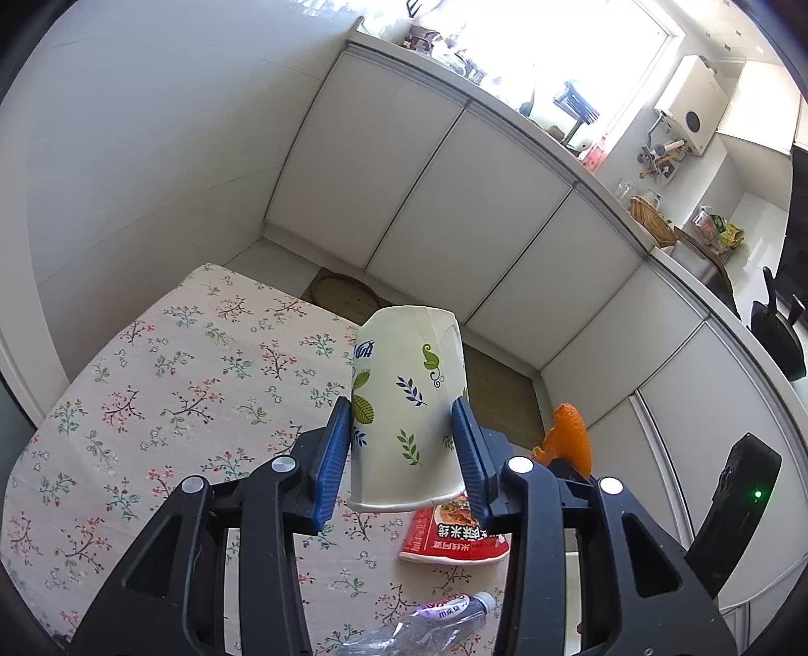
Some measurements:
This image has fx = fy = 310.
open gripper how much for the paper cup, in centimeters?
around 4 centimeters
Find the distance between the paper cup and the camera. Give it in centimeters.
around 12 centimeters
